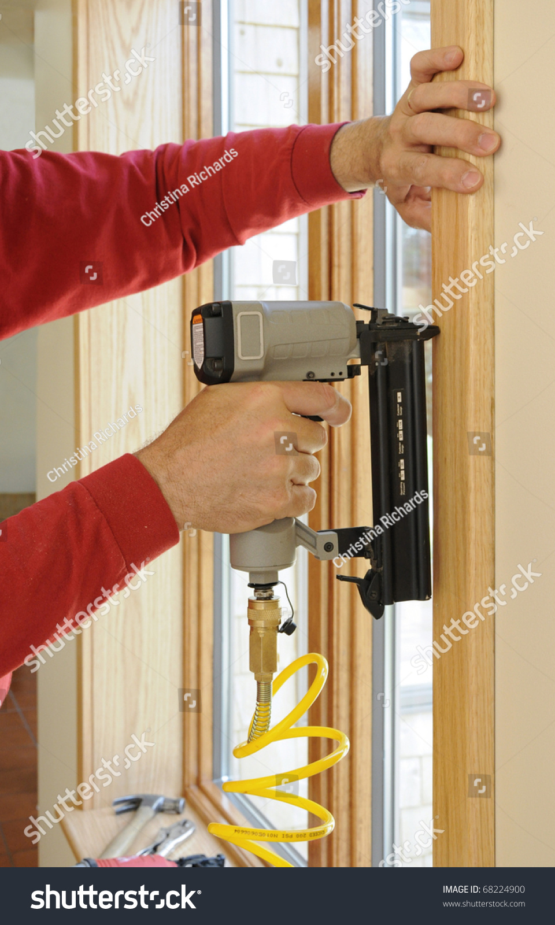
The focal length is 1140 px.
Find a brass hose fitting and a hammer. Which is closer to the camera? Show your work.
Brass hose fitting: pixel (263, 655), depth ≈ 99.1 cm
Hammer: pixel (140, 818), depth ≈ 174.3 cm
Comparison: 99.1 < 174.3
Closer to the camera: brass hose fitting
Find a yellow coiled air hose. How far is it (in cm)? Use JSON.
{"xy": [299, 772], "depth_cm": 101.5}
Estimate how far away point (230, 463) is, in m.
1.004
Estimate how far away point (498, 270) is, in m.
0.899
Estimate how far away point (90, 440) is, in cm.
186.1
